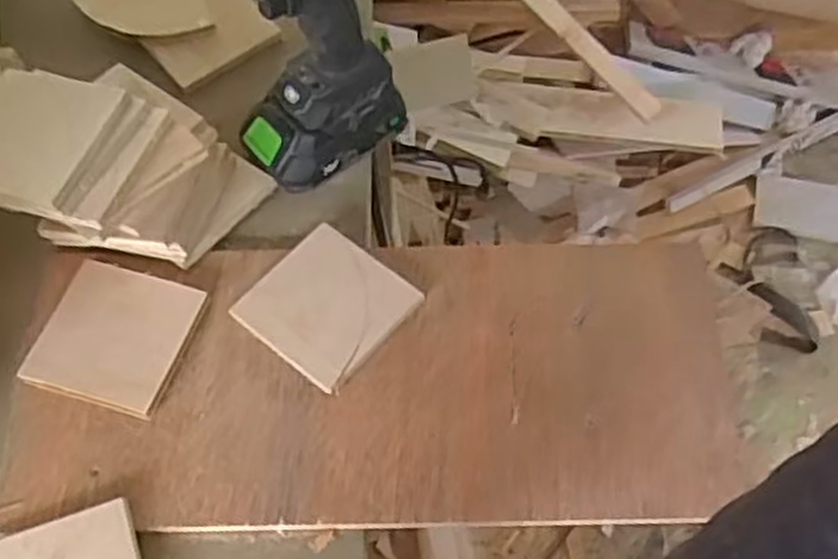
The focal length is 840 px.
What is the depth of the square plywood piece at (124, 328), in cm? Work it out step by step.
Endpoints: (49, 316), (179, 357)
Real size ~ 9.7 cm
Size in pixels = sqrt((179 - 49)**2 + (357 - 316)**2) = 136 px
Distance = focal length * real size / size in pixels = 840 * 9.7 / 136 = 59.9 cm
